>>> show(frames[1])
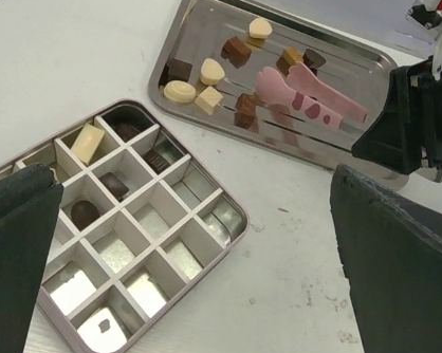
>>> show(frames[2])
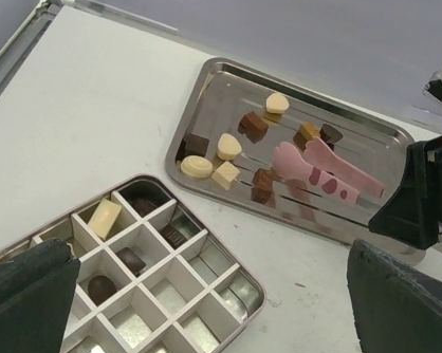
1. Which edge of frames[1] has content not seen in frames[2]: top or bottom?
Bottom
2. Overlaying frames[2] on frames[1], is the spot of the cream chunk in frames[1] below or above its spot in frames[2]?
Above
